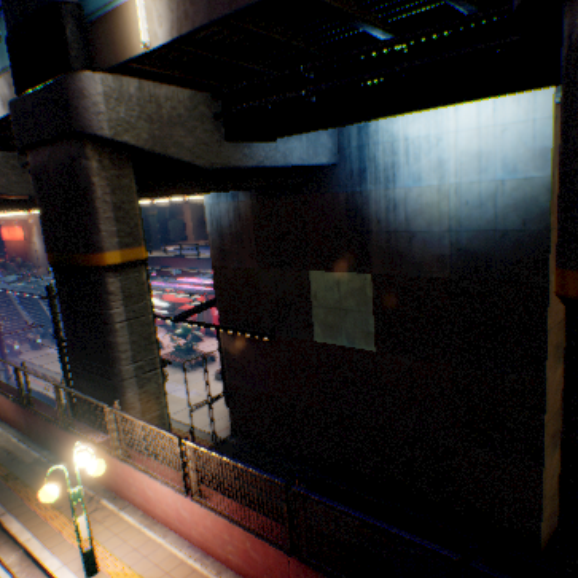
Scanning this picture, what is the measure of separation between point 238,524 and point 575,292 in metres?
5.92

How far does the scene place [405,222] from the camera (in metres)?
17.5

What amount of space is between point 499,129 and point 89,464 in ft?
45.0

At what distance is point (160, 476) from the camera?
9.47 meters

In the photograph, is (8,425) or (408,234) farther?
(408,234)

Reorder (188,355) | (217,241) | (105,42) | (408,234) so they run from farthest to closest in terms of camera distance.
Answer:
1. (188,355)
2. (217,241)
3. (408,234)
4. (105,42)

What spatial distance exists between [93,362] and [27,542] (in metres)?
5.42

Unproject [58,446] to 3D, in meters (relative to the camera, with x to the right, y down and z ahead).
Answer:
(-5.95, 4.08, 12.87)

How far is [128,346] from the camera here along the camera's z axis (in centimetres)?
1362

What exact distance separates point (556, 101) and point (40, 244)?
5541 cm

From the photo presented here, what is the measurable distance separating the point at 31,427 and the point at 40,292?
47.9m

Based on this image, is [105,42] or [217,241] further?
[217,241]

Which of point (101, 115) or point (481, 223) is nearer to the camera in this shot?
point (101, 115)

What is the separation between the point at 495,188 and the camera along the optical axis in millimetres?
15334

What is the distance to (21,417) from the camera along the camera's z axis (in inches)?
567

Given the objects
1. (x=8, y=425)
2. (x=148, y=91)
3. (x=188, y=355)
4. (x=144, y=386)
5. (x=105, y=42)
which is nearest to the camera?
(x=105, y=42)

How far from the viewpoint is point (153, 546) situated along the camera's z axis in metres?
9.26

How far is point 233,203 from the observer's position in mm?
23118

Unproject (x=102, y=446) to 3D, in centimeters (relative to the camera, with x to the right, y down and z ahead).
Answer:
(-408, 347, 1096)

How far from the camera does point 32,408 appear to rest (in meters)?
13.5

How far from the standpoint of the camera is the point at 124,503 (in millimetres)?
10656

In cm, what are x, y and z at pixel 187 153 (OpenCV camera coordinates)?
(-276, -363, 1393)

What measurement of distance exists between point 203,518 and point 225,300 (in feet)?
54.2
